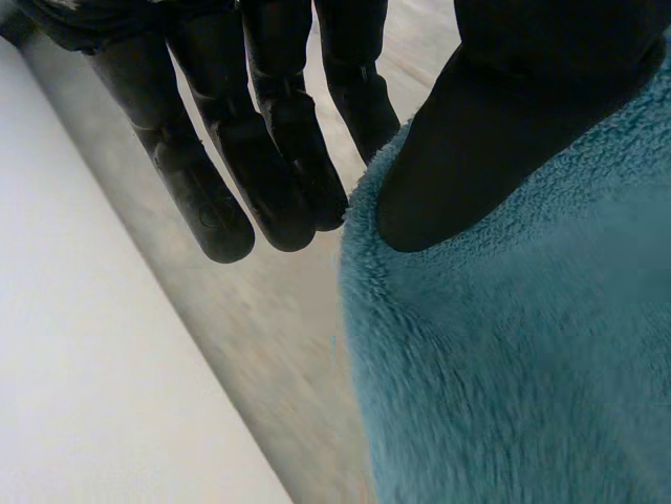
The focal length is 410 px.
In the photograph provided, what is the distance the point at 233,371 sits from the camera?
63.1cm

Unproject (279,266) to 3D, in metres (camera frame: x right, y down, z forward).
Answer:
(-0.091, 0.017, 0.655)

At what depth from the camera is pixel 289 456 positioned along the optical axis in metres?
0.556

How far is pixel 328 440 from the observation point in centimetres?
54.4

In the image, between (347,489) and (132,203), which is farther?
(132,203)

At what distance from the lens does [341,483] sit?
1.719ft

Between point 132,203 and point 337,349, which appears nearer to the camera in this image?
point 337,349

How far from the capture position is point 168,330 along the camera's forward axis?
700 mm

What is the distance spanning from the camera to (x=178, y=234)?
2.495 feet

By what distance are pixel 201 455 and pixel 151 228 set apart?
0.431m

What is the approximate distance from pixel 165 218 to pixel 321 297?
37.6cm

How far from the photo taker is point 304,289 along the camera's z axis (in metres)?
0.623

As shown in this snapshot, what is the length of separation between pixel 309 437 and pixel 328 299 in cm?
18.9

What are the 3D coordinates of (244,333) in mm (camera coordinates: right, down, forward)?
(-143, 122, 643)

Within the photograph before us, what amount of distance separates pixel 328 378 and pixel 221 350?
19.0 cm

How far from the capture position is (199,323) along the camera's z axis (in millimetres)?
684

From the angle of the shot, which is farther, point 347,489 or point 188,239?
point 188,239

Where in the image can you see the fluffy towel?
[503,366]
